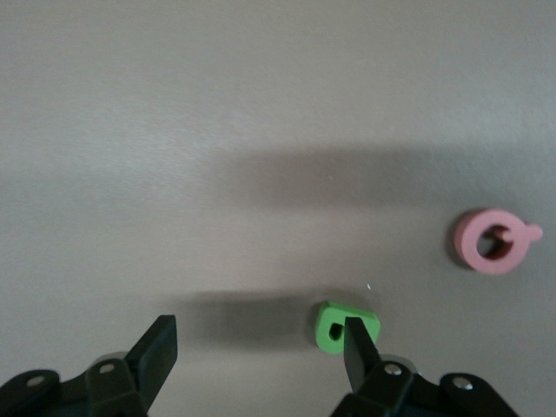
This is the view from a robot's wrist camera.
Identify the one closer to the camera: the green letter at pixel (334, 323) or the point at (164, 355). The point at (164, 355).
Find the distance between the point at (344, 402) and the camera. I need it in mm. About 86 mm.
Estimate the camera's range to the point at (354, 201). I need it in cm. About 17.2 cm.
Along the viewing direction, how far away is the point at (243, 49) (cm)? About 16.3 cm.
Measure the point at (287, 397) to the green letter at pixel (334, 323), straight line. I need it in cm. About 5.2 cm.
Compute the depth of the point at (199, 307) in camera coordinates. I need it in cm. About 18.2 cm.
